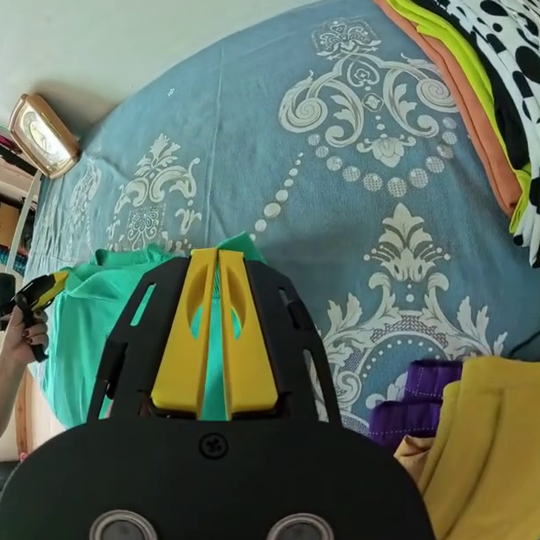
The spot at pixel x=120, y=89 is at a depth of 0.580 metres.
The actual distance between the spot at pixel x=357, y=354 and the spot at pixel x=45, y=169 is close to 1.458 metres.
The distance from the camera to the spot at pixel x=10, y=183 is 1.244 metres.
Subtracting the depth of the spot at pixel x=357, y=354 from that of the spot at pixel x=51, y=253 gives 0.435 metres.
The 3D distance between the spot at pixel x=51, y=253 and the spot at pixel x=10, y=183 comes to 1.739 metres.
Seen from the camera, of the spot at pixel x=414, y=280 and the spot at pixel x=45, y=169 the further one is the spot at pixel x=45, y=169.
Measured point to point, the spot at pixel x=414, y=280 and the spot at pixel x=168, y=46 are 0.763 metres apart.
